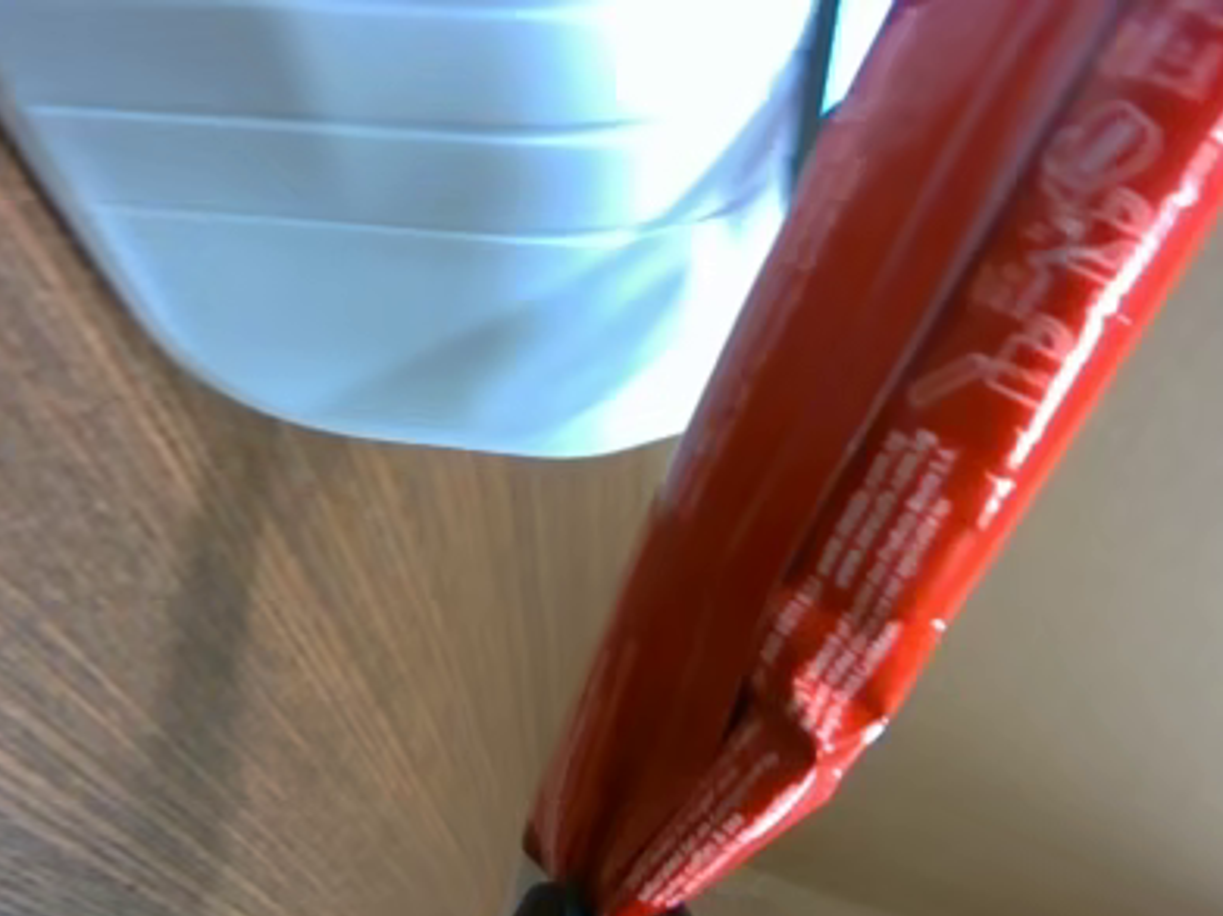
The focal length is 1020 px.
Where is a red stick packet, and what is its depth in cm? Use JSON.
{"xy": [1043, 139], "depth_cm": 6.1}
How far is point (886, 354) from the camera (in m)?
0.067
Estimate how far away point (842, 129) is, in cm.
7.0
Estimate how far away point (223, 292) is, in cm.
9.6
